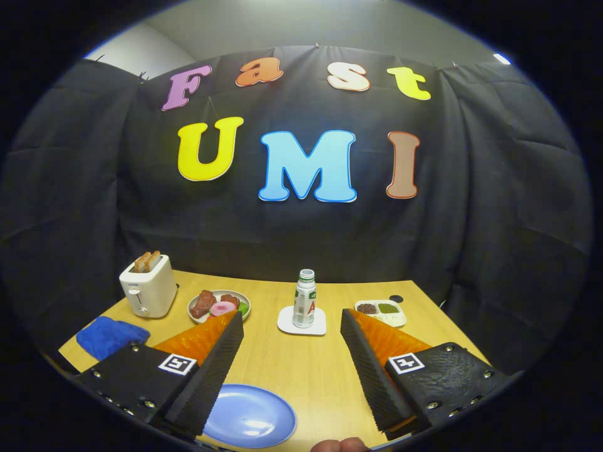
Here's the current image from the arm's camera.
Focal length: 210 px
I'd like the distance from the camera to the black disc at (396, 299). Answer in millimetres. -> 658 millimetres
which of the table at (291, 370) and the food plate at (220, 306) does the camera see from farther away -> The food plate
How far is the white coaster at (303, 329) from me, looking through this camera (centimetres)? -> 51.0 centimetres
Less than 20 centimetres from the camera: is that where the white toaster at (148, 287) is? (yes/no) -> No
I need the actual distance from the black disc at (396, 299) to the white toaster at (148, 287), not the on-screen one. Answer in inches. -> 32.4 inches
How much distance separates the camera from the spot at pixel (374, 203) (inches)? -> 28.2 inches
